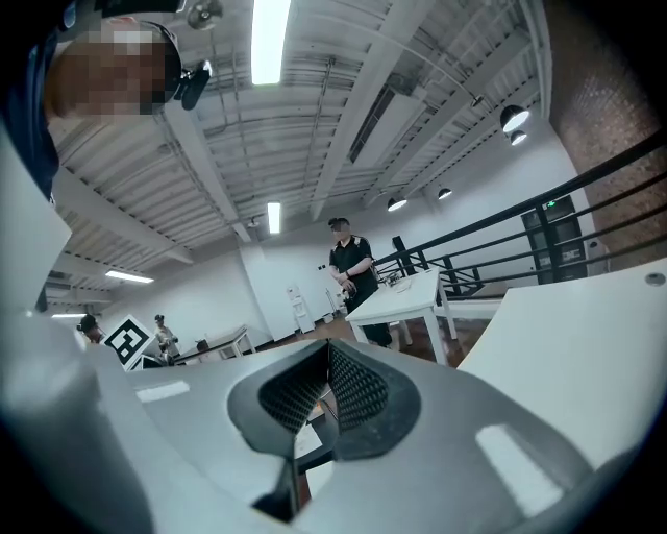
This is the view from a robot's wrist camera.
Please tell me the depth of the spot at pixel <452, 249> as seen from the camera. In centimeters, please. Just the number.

427.8

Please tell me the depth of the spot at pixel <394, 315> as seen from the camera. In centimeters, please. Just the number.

81.6

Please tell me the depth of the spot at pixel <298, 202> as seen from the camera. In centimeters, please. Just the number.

347.1

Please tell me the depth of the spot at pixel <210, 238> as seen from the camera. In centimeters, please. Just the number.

311.2

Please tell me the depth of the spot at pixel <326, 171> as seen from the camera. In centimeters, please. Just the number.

255.6

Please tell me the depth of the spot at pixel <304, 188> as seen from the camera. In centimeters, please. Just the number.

304.1

